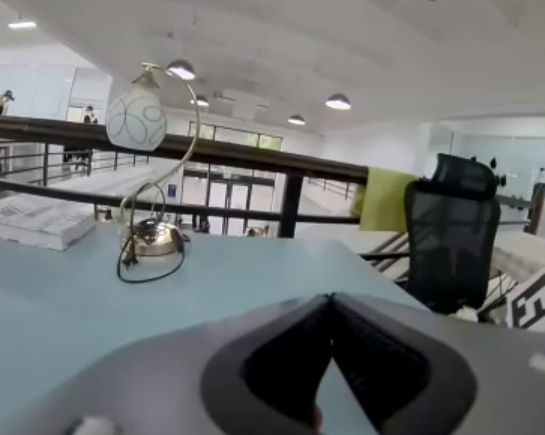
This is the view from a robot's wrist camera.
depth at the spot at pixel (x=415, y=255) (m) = 0.77
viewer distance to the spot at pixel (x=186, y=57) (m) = 4.62
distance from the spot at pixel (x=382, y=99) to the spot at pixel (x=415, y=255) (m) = 4.82
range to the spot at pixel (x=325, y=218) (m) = 0.88
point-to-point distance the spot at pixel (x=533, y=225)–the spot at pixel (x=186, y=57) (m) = 7.13
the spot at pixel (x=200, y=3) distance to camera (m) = 2.89
